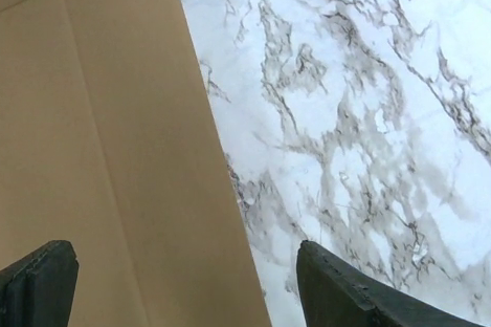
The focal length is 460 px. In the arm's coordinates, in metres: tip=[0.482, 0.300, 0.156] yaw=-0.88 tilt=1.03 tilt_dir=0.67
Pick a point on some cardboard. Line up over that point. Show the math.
Cardboard: at (7, 145)
Going straight down, the gripper lands at: (187, 254)
Error right in the picture ~ -0.099 m
Error up in the picture ~ 0.061 m
Picture right, in the arm's axes = (cos(yaw), sin(yaw)) = (cos(-0.88), sin(-0.88)) = (0.637, -0.771)
Picture up, in the arm's axes = (-sin(yaw), cos(yaw)) = (0.771, 0.637)
Move = error right * picture right + error up * picture up = -0.099 * (0.637, -0.771) + 0.061 * (0.771, 0.637) = (-0.016, 0.115) m
Goal = tip + move = (0.482, 0.300) + (-0.016, 0.115) = (0.466, 0.415) m
Distance to move = sqrt((-0.016)**2 + 0.115**2) = 0.116 m
Lined up to begin with (within 0.02 m)? 0.116 >= 0.02, so no
